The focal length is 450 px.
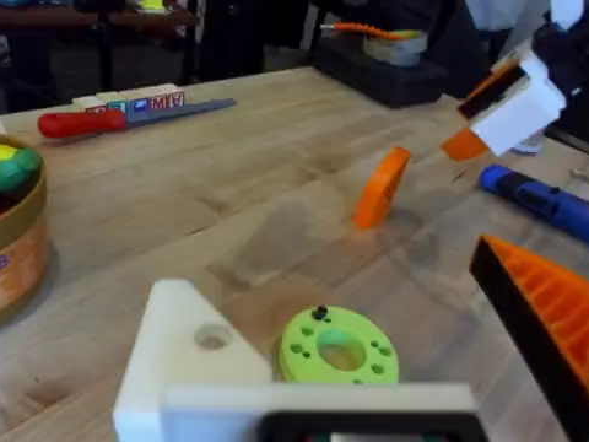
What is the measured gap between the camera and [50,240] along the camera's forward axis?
0.389m

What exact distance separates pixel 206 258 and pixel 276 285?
7.0 cm

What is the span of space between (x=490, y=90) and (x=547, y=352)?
0.329 meters

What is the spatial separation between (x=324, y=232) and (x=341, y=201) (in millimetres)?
73

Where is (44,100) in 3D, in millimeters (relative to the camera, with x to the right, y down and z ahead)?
(-809, -391, 1407)

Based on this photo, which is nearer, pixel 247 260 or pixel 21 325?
pixel 21 325

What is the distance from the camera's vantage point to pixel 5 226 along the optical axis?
0.857 ft

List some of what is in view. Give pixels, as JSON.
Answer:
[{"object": "lime-green ring", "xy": [338, 348]}]

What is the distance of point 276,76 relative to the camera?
86.9 cm

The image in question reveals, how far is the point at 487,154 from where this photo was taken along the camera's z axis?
2.493 ft

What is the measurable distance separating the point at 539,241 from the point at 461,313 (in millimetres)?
207

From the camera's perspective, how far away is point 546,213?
59.4 cm

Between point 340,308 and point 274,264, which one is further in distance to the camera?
point 274,264

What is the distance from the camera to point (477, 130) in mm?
384

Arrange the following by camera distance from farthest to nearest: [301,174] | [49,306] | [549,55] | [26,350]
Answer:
[301,174]
[549,55]
[49,306]
[26,350]

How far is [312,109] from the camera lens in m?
0.763

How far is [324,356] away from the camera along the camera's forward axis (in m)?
0.346

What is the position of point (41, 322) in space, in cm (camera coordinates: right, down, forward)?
(-18.7, 7.5, 31.9)
